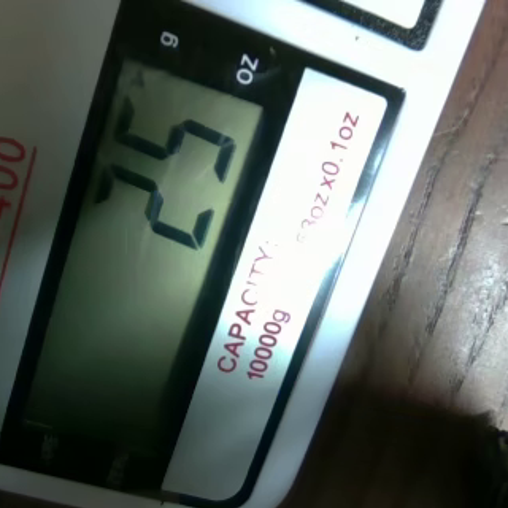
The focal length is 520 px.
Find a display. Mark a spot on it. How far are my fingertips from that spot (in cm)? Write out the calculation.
Where the fingertips would meet: at (227, 469), depth ~ 9.5 cm
Display: at (178, 132), depth ~ 7.0 cm
Ahead = object depth - fingertip depth = 7.0 - 9.5 = -2.5 cm
Right of the fingertips ~ -0.6 cm
Down from the fingertips ~ -5.5 cm
Straight-line distance = sqrt(ahead**2 + right**2 + down**2) = sqrt((-2.5)**2 + (-0.6)**2 + (-5.5)**2) = 6.1 cm
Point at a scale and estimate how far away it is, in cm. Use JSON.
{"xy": [65, 192], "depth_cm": 7.0}
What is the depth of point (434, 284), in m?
0.09
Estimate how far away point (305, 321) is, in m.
0.08
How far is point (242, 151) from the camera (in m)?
0.07
